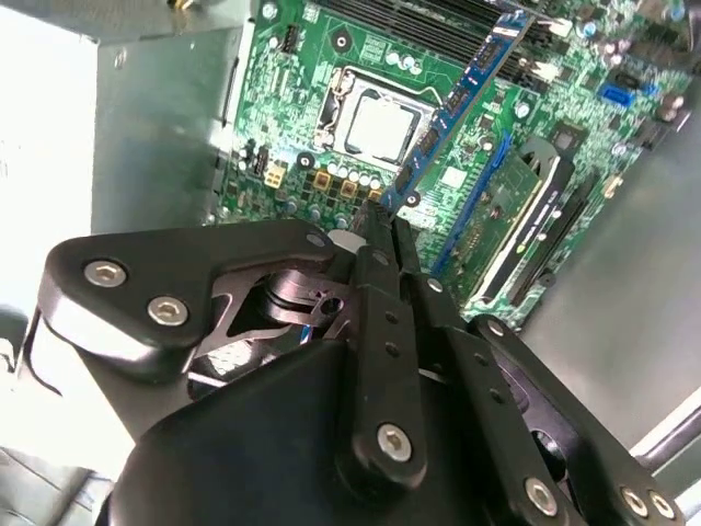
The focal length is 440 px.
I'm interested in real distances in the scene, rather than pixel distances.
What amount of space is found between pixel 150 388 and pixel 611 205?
29.5cm

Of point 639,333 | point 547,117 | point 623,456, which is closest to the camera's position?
point 623,456

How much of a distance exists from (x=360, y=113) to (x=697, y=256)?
0.618 ft

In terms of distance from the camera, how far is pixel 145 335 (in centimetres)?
6.8

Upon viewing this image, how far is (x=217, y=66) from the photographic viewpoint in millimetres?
237

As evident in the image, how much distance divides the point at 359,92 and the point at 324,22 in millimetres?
42

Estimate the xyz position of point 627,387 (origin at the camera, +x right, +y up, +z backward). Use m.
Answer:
(0.139, -0.064, -0.214)

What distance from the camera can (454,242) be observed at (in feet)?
0.954

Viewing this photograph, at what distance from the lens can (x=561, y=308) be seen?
298mm

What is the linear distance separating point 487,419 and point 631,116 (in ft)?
0.830

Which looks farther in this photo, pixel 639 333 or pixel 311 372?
pixel 639 333

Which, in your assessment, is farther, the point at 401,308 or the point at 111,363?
the point at 401,308

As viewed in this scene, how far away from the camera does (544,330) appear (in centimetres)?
30.9

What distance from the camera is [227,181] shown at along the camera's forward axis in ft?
0.969

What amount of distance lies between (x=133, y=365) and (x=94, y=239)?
0.084 feet

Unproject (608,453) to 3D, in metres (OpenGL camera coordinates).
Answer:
(0.055, -0.041, -0.091)

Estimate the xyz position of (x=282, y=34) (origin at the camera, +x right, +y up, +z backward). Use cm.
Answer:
(-3.9, 12.9, -24.8)

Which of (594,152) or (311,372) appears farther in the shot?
(594,152)

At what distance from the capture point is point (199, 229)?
0.097 m

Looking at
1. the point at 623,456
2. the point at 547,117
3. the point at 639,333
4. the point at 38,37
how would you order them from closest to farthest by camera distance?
the point at 623,456 < the point at 38,37 < the point at 639,333 < the point at 547,117

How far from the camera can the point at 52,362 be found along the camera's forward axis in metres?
0.076

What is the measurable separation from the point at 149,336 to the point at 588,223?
29.7 centimetres

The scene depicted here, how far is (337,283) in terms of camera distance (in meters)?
0.122
